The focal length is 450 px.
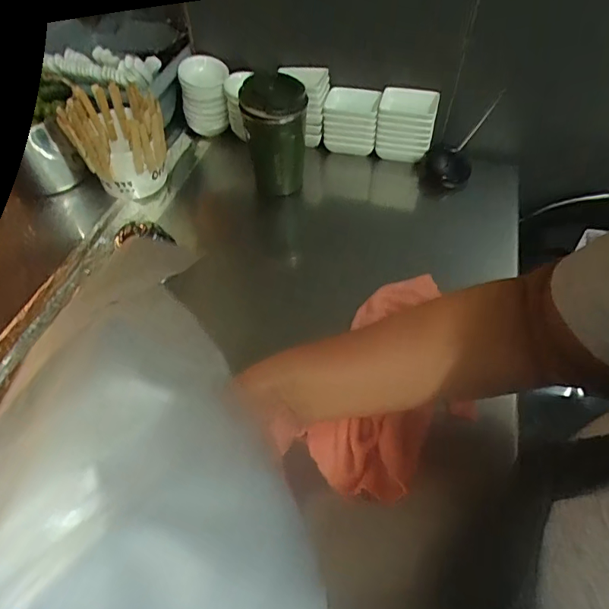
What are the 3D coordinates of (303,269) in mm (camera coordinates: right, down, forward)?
(-2, -63, 810)

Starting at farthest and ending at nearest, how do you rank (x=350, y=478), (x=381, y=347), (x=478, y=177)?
1. (x=478, y=177)
2. (x=350, y=478)
3. (x=381, y=347)

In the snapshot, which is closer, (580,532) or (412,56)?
(580,532)

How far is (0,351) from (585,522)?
54.8 cm

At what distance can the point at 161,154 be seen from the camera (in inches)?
24.50

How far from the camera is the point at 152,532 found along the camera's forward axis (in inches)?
5.45

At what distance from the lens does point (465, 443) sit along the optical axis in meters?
0.542

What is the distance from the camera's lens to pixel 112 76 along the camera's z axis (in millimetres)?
627

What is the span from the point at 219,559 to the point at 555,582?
14.2 cm

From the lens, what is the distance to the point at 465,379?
1.101ft

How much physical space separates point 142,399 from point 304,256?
0.648 metres

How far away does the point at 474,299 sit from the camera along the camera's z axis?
350 millimetres

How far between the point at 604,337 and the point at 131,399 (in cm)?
26.0

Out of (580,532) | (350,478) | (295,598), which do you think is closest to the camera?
(580,532)

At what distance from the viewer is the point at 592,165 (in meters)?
0.634

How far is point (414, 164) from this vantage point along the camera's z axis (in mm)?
683

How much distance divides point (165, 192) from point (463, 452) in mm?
526

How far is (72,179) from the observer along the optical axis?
67.2 centimetres

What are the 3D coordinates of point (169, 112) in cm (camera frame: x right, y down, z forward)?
(-21.4, -30.5, 72.2)

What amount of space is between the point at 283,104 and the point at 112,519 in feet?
1.746

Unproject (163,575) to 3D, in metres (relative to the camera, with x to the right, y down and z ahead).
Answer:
(-0.044, 0.084, 0.142)

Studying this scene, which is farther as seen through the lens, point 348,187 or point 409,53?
point 348,187

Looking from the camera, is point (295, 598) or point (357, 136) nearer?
point (295, 598)
